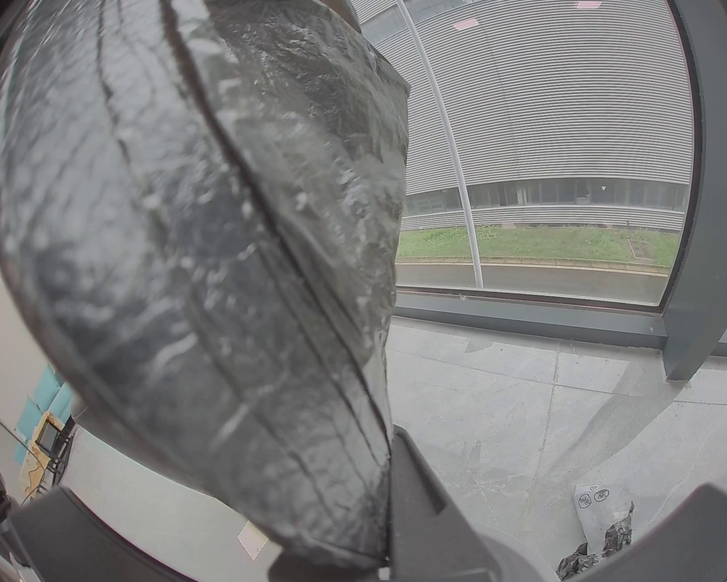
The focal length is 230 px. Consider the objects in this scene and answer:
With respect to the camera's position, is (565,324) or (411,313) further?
(411,313)

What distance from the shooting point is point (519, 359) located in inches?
16.77

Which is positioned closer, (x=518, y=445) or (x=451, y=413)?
(x=518, y=445)

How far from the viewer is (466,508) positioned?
0.873 ft

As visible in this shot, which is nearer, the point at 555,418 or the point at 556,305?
the point at 555,418

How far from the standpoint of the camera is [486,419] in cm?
37.0

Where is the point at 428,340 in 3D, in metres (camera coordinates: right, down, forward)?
(0.169, 0.129, 0.587)

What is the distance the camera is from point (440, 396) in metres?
0.45

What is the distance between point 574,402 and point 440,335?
1.146 ft

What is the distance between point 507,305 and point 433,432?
339 mm

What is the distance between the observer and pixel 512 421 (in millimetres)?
342

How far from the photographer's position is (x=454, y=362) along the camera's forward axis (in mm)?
500

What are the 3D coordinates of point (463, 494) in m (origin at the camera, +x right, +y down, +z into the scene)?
(0.164, 0.343, 0.288)

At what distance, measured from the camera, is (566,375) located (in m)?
0.34

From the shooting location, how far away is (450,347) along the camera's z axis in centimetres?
53.9

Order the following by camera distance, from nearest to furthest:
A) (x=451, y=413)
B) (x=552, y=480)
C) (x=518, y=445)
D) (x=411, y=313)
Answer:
(x=552, y=480), (x=518, y=445), (x=451, y=413), (x=411, y=313)

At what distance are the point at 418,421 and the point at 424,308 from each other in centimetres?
29.9

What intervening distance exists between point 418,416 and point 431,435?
0.05 m

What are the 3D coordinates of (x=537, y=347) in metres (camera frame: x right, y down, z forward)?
(0.384, 0.123, 0.422)

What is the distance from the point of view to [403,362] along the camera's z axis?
56.6cm

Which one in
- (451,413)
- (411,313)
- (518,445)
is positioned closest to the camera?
(518,445)

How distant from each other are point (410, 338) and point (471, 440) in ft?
1.02

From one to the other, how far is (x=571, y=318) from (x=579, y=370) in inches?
4.47
